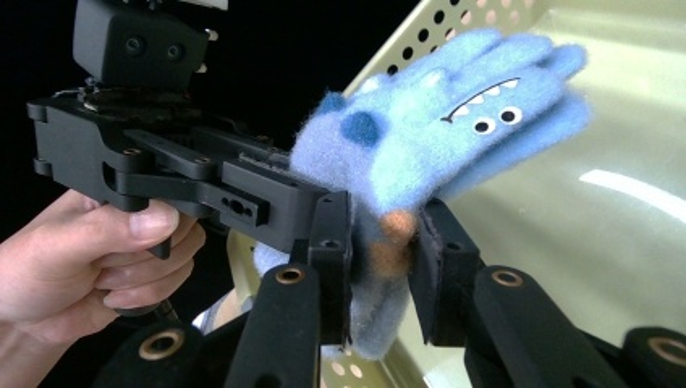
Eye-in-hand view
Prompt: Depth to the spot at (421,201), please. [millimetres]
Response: 90 mm

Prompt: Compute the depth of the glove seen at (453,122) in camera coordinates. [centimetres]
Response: 8.9 cm

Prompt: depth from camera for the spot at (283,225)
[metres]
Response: 0.114 m

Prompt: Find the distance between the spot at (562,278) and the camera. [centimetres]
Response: 17.8 cm

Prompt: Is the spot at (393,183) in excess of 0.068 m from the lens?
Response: Yes

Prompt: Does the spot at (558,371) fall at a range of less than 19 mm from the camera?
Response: No

